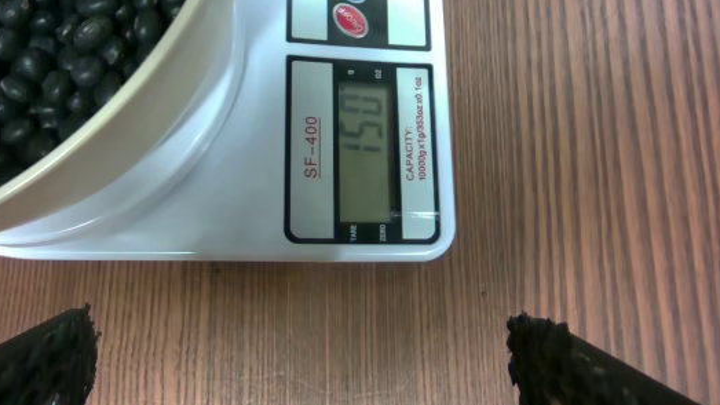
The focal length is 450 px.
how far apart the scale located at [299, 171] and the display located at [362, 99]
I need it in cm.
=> I'd say 3.6 cm.
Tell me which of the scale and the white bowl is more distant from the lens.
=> That's the scale.
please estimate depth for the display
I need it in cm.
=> Roughly 16.4 cm.
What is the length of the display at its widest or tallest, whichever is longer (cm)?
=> 5.1 cm or so.
